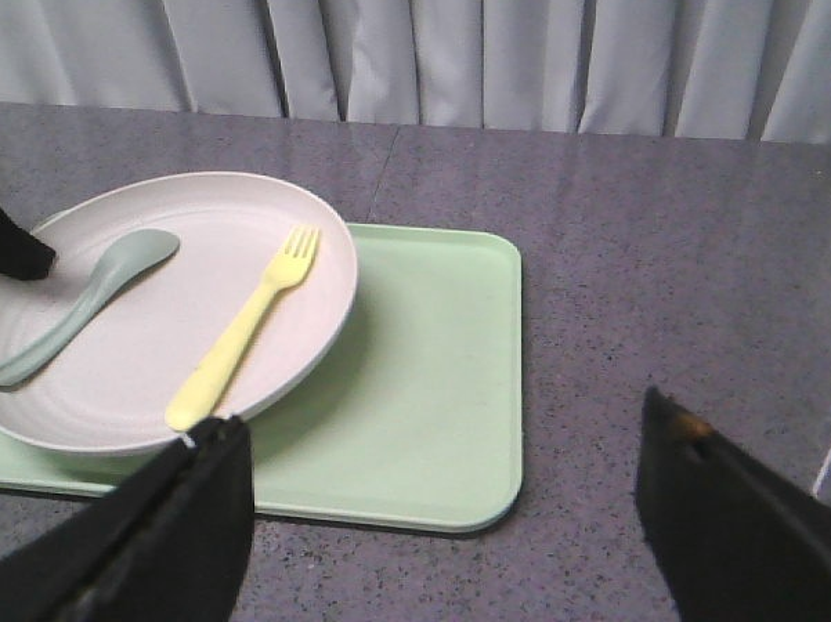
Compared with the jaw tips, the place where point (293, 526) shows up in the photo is lower.
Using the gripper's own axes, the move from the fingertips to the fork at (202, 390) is 13.4 cm left, 13.0 cm down and 24.7 cm forward.
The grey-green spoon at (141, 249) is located 42.2 cm from the end effector's fingertips.
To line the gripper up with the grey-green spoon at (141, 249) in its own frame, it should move 20.7 cm left and 8.2 cm down.
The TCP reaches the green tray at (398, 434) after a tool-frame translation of 2.0 cm left, 14.7 cm down and 22.7 cm forward.
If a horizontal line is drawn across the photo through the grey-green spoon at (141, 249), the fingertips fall below it.
